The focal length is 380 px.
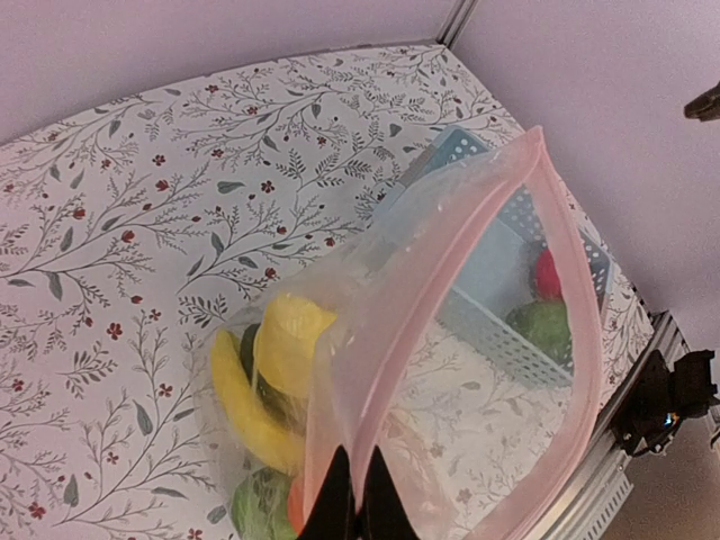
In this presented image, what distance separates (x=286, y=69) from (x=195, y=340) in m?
0.428

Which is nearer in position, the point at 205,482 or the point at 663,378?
the point at 205,482

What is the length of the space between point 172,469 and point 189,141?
1.235 feet

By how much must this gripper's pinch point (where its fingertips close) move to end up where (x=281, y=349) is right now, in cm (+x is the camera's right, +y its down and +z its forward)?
(-4.6, -0.1, 13.3)

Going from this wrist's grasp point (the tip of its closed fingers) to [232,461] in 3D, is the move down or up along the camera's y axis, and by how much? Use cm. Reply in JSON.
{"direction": "down", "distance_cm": 12.0}

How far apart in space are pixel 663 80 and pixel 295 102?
0.589 meters

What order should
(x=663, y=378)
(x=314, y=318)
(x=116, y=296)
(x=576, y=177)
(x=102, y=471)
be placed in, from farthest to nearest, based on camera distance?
(x=576, y=177)
(x=663, y=378)
(x=116, y=296)
(x=102, y=471)
(x=314, y=318)

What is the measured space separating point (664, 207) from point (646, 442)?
0.394 meters

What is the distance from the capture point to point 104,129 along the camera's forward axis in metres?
0.410

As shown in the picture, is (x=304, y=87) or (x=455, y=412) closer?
(x=455, y=412)

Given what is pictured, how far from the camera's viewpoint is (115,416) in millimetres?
292

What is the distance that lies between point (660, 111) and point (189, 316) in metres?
0.737

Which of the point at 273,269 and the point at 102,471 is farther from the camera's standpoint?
the point at 273,269

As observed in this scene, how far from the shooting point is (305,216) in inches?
17.19

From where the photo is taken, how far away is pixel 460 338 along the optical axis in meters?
0.411

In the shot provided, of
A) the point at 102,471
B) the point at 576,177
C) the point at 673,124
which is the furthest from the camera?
the point at 576,177

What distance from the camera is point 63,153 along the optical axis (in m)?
0.379

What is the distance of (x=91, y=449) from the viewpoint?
27.1cm

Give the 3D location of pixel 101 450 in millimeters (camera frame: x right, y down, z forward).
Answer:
(-237, 172, 274)

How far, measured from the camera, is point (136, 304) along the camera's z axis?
341 mm

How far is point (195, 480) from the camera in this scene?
291mm

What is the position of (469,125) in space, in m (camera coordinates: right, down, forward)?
(0.190, -0.235, 0.598)

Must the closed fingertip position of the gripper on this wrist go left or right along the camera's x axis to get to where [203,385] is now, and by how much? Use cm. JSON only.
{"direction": "left", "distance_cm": 14.5}

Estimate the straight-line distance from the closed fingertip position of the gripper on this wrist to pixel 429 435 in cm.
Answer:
30.3

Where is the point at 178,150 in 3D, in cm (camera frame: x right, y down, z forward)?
(-22.1, -14.3, 42.7)

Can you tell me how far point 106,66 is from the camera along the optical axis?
1.281 feet

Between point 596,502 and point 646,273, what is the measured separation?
0.433 meters
